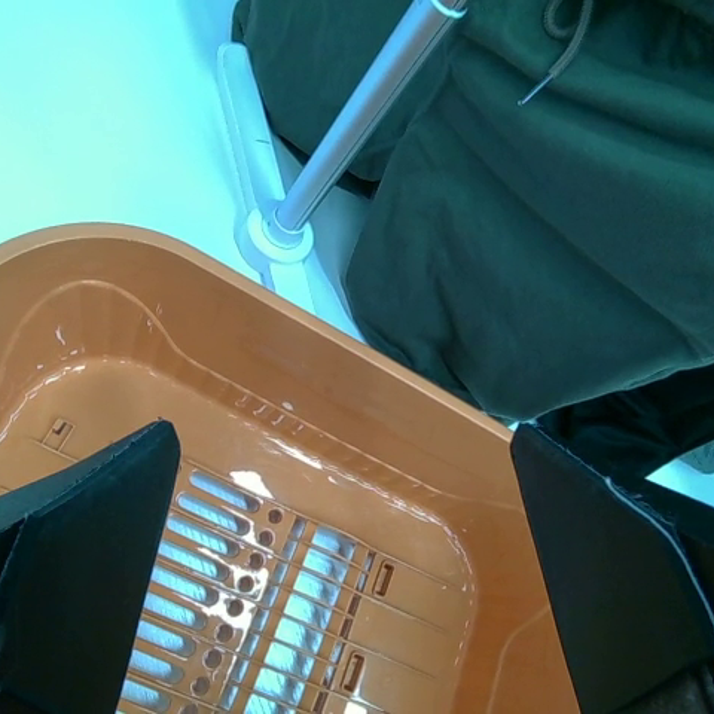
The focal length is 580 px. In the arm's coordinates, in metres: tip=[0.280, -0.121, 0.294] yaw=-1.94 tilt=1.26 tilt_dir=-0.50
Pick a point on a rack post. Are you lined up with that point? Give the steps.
Rack post: at (353, 119)
Going straight down, the gripper lands at: (189, 525)
Error right in the picture: about 0.047 m
Error up in the picture: about 0.223 m
Picture right, in the arm's axes = (cos(yaw), sin(yaw)) = (cos(-1.94), sin(-1.94)) = (-0.361, -0.933)
Picture up, in the arm's axes = (-sin(yaw), cos(yaw)) = (0.933, -0.361)
Move = error right * picture right + error up * picture up = 0.047 * (-0.361, -0.933) + 0.223 * (0.933, -0.361) = (0.191, -0.124) m
Target = tip + move = (0.280, -0.121) + (0.191, -0.124) = (0.471, -0.245) m
Length of the move = sqrt(0.191^2 + (-0.124)^2) = 0.228 m
Lined up (within 0.02 m)? 0.228 >= 0.02, so no
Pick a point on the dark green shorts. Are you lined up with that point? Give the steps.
Dark green shorts: at (621, 223)
Going straight down, the gripper lands at: (189, 525)
Error right in the picture: about 0.165 m
Error up in the picture: about 0.138 m
Picture right, in the arm's axes = (cos(yaw), sin(yaw)) = (cos(-1.94), sin(-1.94)) = (-0.361, -0.933)
Picture up, in the arm's axes = (-sin(yaw), cos(yaw)) = (0.933, -0.361)
Move = error right * picture right + error up * picture up = 0.165 * (-0.361, -0.933) + 0.138 * (0.933, -0.361) = (0.069, -0.204) m
Target = tip + move = (0.280, -0.121) + (0.069, -0.204) = (0.349, -0.325) m
Length of the move = sqrt(0.069^2 + (-0.204)^2) = 0.215 m
Lined up (within 0.02 m)? 0.215 >= 0.02, so no
